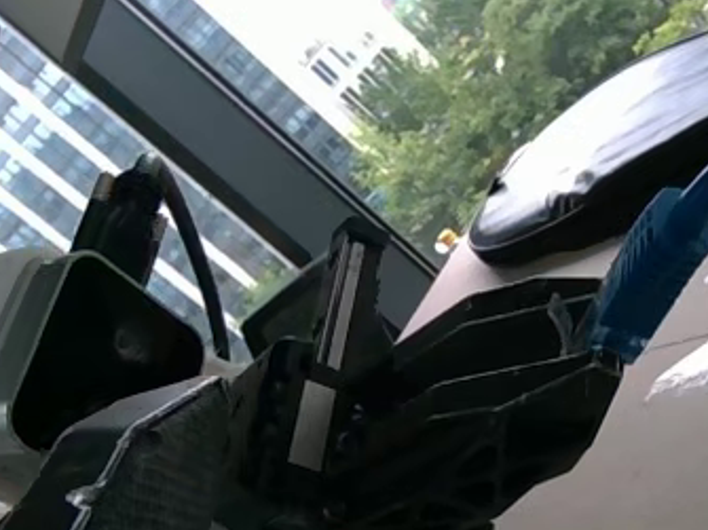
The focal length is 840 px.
Please compare the point at <457, 353> and the point at <343, 307> and say which is nearer to the camera.
=> point at <457, 353>
For the point at <588, 117> and the point at <115, 376>, whose distance to the camera is larger?
=> point at <588, 117>
What distance separates the point at <457, 353> from the point at <343, 307>, in mm?
=> 44
Give the 3D distance separating the point at <588, 117> and the point at <142, 514>. I need it in mm.
=> 686
